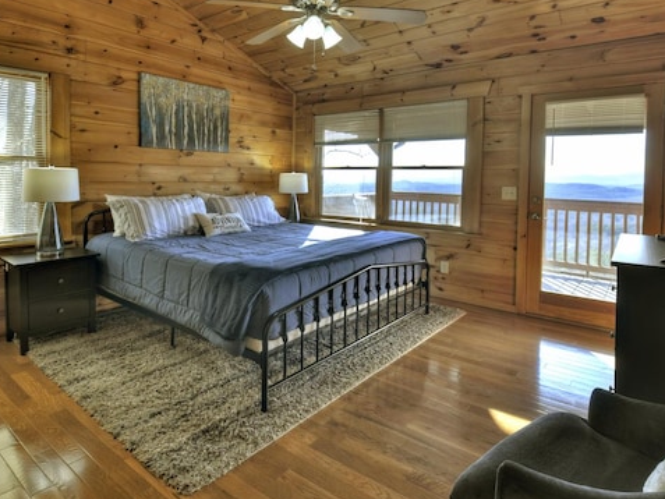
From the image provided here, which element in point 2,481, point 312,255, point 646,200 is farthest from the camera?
point 646,200

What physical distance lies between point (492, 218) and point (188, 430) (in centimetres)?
337

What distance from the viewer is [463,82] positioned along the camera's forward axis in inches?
175

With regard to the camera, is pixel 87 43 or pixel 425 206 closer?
pixel 87 43

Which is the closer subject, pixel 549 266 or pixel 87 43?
pixel 87 43

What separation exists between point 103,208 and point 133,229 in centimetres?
68

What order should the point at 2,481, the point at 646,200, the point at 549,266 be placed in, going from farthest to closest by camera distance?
the point at 549,266 → the point at 646,200 → the point at 2,481

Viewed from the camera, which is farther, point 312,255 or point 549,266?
point 549,266

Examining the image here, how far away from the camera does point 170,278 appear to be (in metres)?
2.91

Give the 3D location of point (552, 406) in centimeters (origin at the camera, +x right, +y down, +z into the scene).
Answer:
(123, 88, 263)

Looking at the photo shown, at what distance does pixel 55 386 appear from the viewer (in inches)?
105

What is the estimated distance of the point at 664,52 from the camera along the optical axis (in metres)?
3.51

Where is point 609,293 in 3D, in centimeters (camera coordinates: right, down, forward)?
(250, 39, 422)

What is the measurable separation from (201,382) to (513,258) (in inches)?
120

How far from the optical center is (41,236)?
3.41m

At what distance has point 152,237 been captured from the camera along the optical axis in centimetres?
365

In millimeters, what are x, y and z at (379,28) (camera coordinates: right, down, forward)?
(436, -2055, 4161)

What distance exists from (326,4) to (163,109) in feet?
8.18

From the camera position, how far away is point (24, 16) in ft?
11.1

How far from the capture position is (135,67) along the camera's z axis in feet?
13.5

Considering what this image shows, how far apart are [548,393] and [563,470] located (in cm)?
162

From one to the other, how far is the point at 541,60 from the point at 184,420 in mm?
4006

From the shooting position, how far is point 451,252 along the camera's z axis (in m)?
4.72
